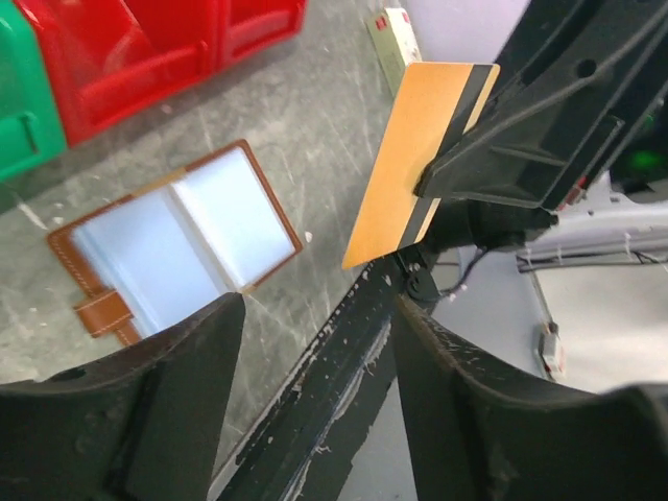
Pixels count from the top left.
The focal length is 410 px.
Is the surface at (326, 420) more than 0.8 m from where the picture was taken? nope
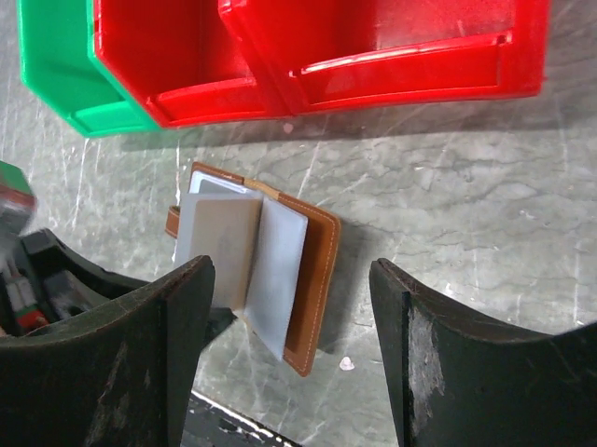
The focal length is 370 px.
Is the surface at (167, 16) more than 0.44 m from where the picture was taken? nope
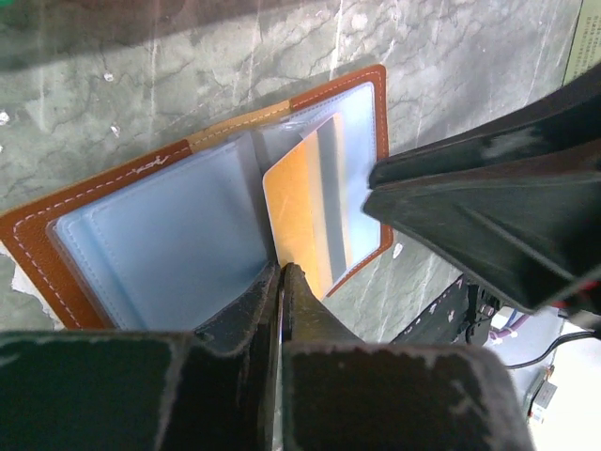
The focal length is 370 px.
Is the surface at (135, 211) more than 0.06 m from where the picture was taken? yep
